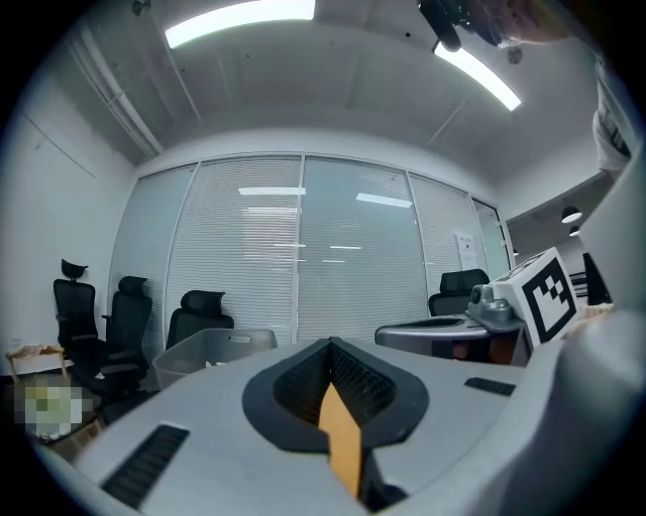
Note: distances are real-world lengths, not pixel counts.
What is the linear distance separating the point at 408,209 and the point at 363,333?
1142mm

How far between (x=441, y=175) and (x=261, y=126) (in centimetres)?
218.6

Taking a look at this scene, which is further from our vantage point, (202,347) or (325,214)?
(325,214)

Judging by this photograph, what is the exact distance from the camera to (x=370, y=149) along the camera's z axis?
137.7cm

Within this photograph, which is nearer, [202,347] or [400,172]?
[202,347]

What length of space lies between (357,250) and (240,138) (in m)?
1.662

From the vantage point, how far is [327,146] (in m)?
1.311

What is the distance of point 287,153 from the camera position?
3.998ft

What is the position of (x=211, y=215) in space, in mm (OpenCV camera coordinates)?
(-923, -365, 1043)

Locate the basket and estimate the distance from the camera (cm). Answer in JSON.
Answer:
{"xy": [212, 349], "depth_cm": 42.4}

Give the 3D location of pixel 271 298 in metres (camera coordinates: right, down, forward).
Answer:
(-0.367, 0.264, 0.982)

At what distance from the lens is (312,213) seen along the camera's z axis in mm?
1145

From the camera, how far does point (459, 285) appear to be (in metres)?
0.826

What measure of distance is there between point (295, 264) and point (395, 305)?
80.5cm

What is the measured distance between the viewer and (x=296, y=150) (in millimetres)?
1256

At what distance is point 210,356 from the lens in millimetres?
414

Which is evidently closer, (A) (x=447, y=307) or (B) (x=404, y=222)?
(A) (x=447, y=307)

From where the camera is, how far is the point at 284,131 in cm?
130.3
